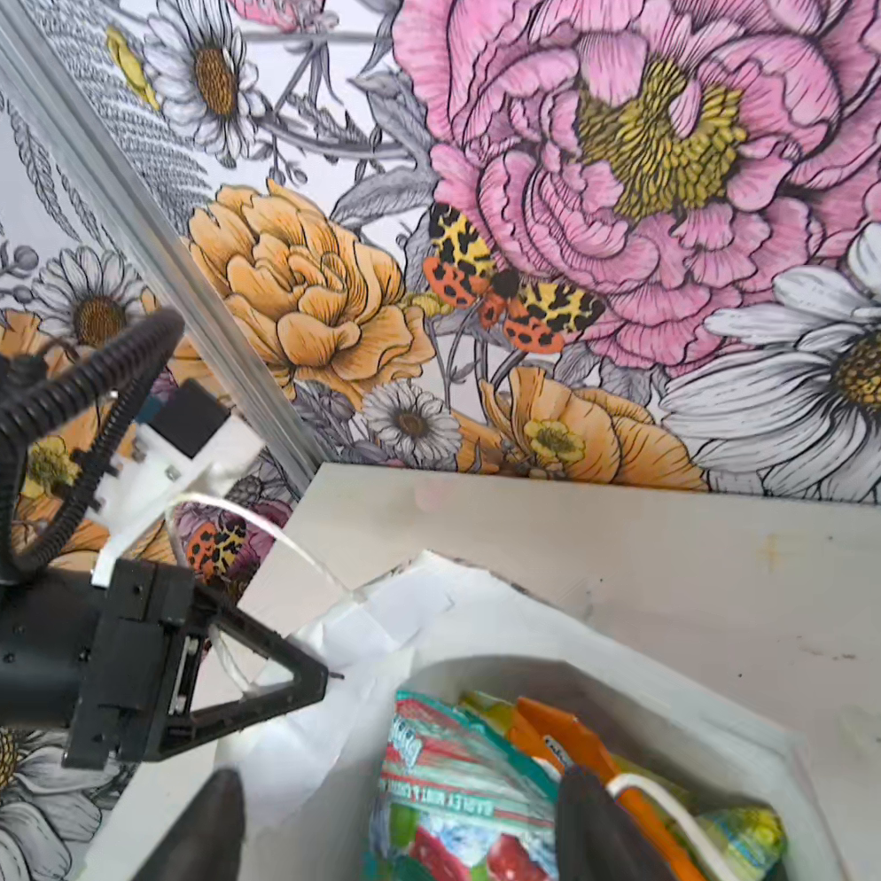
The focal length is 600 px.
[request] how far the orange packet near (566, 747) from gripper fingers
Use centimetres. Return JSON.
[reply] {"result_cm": 22.4}
